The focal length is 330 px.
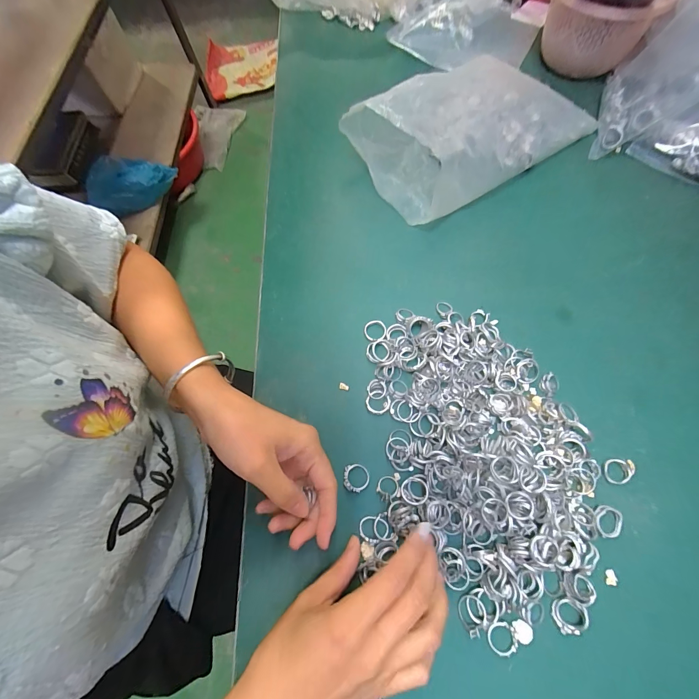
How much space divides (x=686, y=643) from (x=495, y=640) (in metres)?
0.134

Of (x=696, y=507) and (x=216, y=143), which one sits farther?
(x=216, y=143)

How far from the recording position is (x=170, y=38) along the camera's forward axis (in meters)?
1.830

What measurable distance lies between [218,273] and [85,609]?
1.282 metres

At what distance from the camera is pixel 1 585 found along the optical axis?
153 mm

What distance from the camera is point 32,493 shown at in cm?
16.6

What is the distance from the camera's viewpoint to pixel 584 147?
404 millimetres

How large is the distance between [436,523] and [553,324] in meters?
0.221

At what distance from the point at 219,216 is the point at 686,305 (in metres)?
1.415

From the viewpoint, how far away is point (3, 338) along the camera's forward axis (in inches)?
6.74

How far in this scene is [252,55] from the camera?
171.2 cm

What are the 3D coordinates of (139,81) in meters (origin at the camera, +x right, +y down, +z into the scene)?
(-0.875, -1.113, 1.374)

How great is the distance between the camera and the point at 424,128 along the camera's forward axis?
32.6cm

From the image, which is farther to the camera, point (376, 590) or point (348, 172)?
point (348, 172)

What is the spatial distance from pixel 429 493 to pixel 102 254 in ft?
1.109

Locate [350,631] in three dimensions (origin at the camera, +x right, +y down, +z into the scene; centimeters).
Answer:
(0.1, 16.1, 18.8)

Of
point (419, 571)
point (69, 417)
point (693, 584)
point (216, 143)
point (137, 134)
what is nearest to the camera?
point (69, 417)

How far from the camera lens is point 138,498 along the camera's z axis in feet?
0.756

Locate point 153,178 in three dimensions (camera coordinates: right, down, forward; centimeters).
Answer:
(-62.6, -54.6, 105.5)

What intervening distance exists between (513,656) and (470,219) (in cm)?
38.9

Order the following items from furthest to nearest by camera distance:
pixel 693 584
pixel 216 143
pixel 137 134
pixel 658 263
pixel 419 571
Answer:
pixel 216 143 > pixel 137 134 > pixel 658 263 > pixel 693 584 > pixel 419 571

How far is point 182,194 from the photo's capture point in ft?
4.602

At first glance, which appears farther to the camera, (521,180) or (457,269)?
(521,180)
